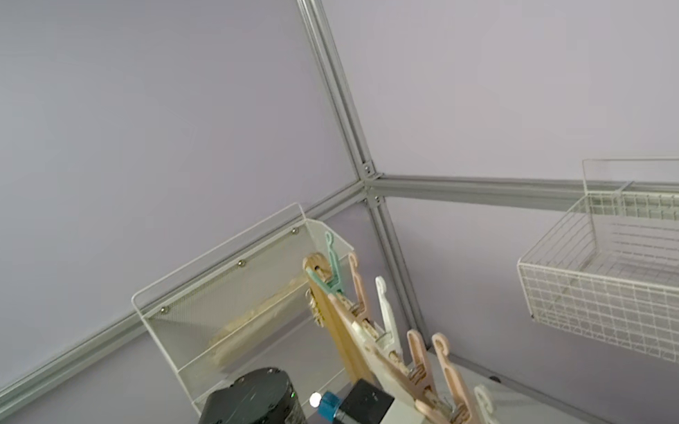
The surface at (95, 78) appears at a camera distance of 73cm.
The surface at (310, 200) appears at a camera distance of 93cm.
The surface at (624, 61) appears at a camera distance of 49cm.
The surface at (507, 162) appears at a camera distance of 67cm.
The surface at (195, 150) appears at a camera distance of 81cm.
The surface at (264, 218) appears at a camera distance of 88cm.
